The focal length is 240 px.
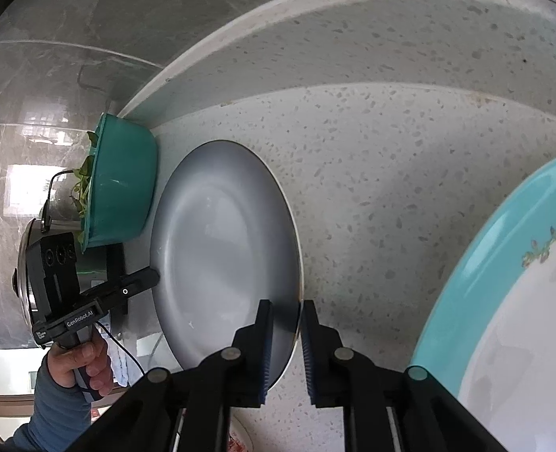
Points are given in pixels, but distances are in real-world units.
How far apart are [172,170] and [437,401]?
0.277 metres

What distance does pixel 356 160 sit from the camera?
0.386 ft

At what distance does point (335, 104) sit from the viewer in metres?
0.124

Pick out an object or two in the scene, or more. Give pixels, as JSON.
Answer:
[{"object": "raised ledge", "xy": [363, 31]}, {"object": "steel pot", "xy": [22, 274]}, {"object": "teal-rimmed floral plate", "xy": [502, 289]}]

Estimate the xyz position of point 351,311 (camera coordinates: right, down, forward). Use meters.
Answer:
(0.038, 0.044, 0.116)

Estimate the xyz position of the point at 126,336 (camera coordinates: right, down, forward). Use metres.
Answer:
(-0.303, 0.211, 0.377)

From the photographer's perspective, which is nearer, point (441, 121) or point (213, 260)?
point (441, 121)

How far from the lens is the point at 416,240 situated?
0.098 metres

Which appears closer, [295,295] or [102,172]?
[295,295]

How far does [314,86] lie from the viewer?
0.133m

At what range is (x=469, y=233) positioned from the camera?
3.19 inches

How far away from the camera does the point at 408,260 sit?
0.328ft

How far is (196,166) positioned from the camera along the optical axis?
18.4 centimetres

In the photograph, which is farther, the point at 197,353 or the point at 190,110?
the point at 190,110

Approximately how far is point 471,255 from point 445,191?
0.127 feet

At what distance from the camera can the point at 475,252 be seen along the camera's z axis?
61 mm

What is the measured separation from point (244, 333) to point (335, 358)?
0.038m

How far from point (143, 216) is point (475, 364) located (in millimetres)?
343
